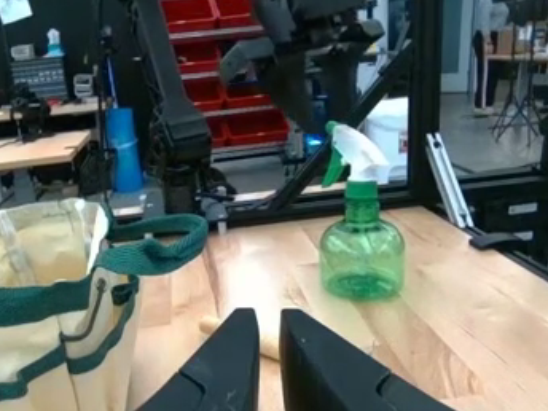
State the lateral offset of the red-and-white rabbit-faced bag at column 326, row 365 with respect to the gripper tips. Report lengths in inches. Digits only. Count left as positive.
can't see any red-and-white rabbit-faced bag

What distance along the pointing axis separates the jaws from the bag at column 13, row 306, in inches? Digits only.
5.2

